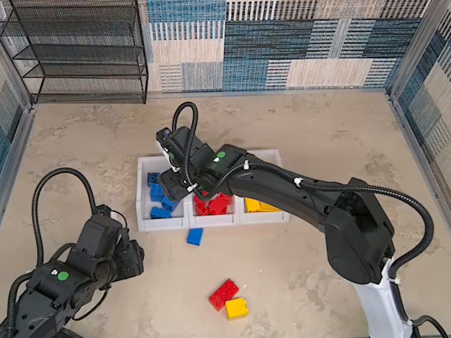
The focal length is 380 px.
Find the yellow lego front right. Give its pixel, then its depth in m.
(237, 307), 0.806 m
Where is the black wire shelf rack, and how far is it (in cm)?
(68, 45), 111.4 cm
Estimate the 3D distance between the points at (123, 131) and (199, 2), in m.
0.429
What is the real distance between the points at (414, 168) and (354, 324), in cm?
47.5
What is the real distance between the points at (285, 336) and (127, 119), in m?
0.716
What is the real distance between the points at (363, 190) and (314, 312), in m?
0.418
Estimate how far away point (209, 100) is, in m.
1.212
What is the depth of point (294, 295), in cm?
84.1
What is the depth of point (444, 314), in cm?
84.1
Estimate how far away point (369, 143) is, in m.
1.113
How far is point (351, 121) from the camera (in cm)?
115.8
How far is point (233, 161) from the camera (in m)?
0.648
